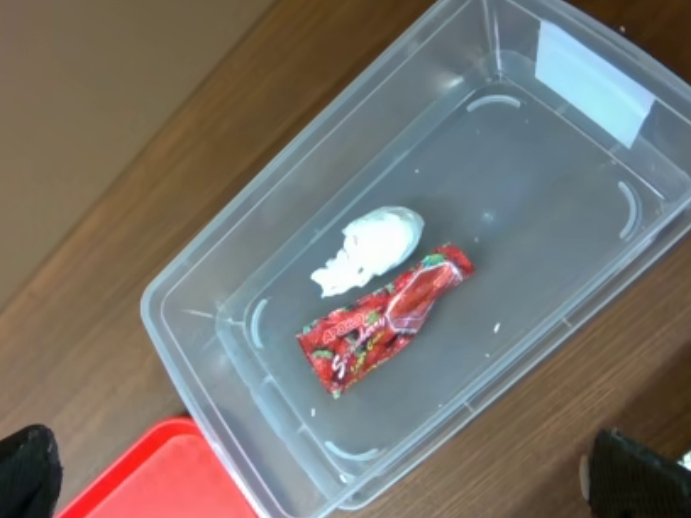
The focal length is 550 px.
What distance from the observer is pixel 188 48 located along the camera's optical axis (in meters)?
0.48

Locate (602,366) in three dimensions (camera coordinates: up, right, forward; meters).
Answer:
(-0.068, 0.163, 0.355)

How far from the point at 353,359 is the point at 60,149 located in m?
0.31

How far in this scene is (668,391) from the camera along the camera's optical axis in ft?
1.12

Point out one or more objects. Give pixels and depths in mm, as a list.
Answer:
- red wrapper (386, 317): 392 mm
- tissue (370, 249): 393 mm

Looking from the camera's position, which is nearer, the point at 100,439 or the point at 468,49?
the point at 468,49

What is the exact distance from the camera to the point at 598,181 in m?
0.38

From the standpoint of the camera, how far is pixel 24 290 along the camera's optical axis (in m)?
0.54

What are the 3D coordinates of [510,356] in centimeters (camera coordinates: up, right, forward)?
(-6.4, 10.9, 36.9)

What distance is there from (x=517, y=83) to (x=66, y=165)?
0.39 meters

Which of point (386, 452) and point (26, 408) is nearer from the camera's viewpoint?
point (386, 452)

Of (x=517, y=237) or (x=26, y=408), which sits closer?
(x=517, y=237)

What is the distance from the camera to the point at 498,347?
1.237 feet

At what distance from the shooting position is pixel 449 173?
419 millimetres

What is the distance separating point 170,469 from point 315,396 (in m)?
0.14

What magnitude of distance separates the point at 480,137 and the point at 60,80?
12.98 inches

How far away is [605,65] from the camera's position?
1.044 feet

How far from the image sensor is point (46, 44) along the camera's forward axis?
0.39 metres
